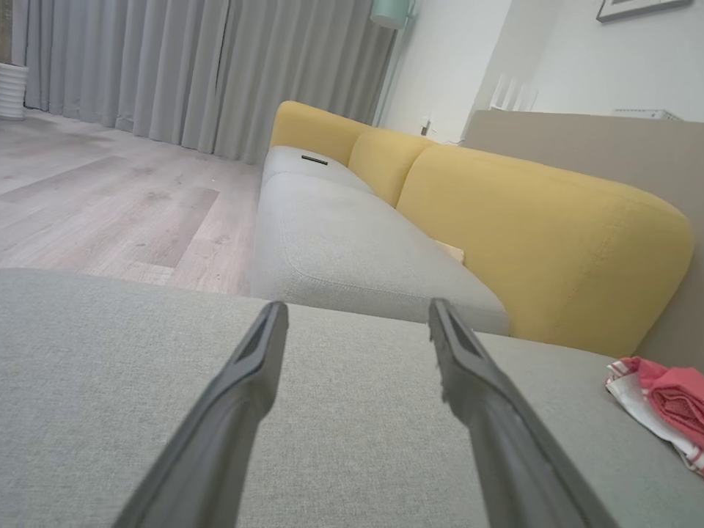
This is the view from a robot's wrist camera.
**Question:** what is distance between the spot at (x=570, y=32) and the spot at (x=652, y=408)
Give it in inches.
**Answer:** roughly 76.0 inches

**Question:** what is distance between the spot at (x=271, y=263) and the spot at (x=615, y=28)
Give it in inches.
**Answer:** roughly 68.6 inches

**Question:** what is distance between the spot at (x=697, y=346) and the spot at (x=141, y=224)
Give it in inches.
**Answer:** roughly 71.7 inches

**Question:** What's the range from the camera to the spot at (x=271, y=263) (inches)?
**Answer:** roughly 30.2 inches

